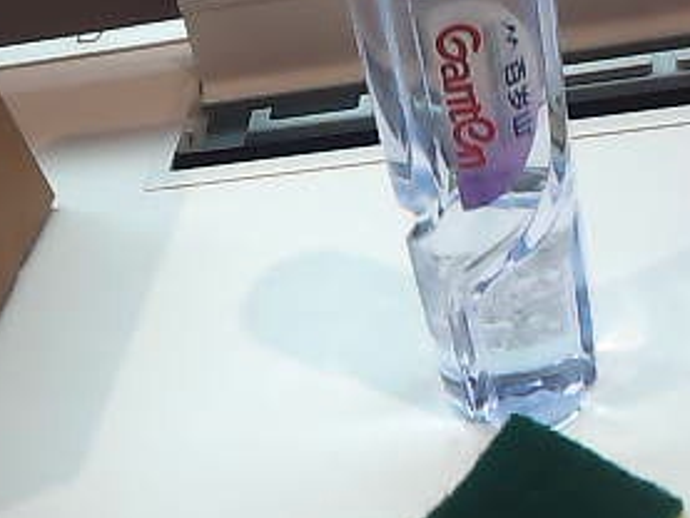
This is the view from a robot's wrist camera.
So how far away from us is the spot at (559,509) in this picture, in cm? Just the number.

38.8

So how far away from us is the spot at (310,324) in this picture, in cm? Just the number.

52.1

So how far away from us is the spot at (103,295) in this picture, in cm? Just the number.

56.7

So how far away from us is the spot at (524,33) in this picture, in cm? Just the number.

33.2

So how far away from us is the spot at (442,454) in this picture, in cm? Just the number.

45.0

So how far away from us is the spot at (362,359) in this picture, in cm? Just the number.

49.7

